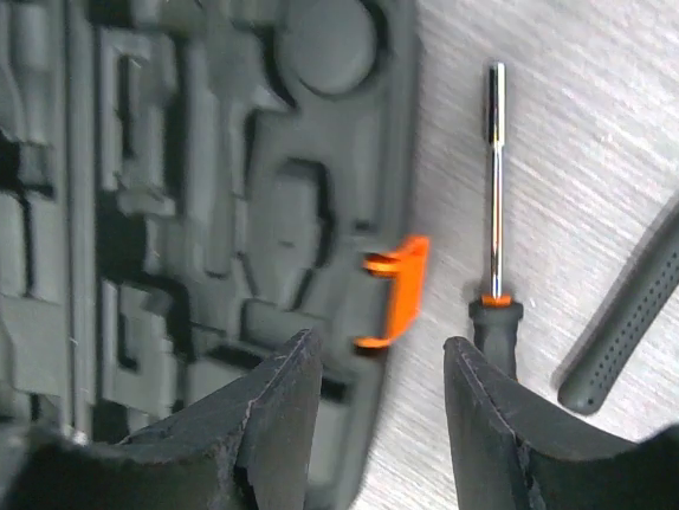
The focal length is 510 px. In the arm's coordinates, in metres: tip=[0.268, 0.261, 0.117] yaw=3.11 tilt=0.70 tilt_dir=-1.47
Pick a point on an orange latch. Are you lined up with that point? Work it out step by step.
Orange latch: pixel (399, 265)
Where the gripper would land if lowered straight down: (403, 291)
Error right in the image ≈ -0.002 m
Error up in the image ≈ 0.012 m
Image right, in the arm's axes = (cos(yaw), sin(yaw)) = (cos(3.11), sin(3.11)) = (-1.000, 0.032)
Image up, in the arm's axes = (-sin(yaw), cos(yaw)) = (-0.032, -1.000)
Move = error right * image right + error up * image up = -0.002 * (-1.000, 0.032) + 0.012 * (-0.032, -1.000) = (0.002, -0.012) m
New position = tip + move = (0.268, 0.261) + (0.002, -0.012) = (0.270, 0.249) m
Length of the move = sqrt(0.002^2 + (-0.012)^2) = 0.012 m
Lined up (within 0.02 m)? 0.012 < 0.02, so yes
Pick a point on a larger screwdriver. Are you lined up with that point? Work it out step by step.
Larger screwdriver: pixel (594, 372)
Where the gripper would land if lowered straight down: (403, 291)
Error right in the image ≈ 0.087 m
Error up in the image ≈ -0.038 m
Image right, in the arm's axes = (cos(yaw), sin(yaw)) = (cos(3.11), sin(3.11)) = (-1.000, 0.032)
Image up, in the arm's axes = (-sin(yaw), cos(yaw)) = (-0.032, -1.000)
Move = error right * image right + error up * image up = 0.087 * (-1.000, 0.032) + (-0.038) * (-0.032, -1.000) = (-0.086, 0.041) m
New position = tip + move = (0.268, 0.261) + (-0.086, 0.041) = (0.182, 0.302) m
Length of the move = sqrt((-0.086)^2 + 0.041^2) = 0.095 m
Lined up (within 0.02 m)? 0.095 >= 0.02, so no
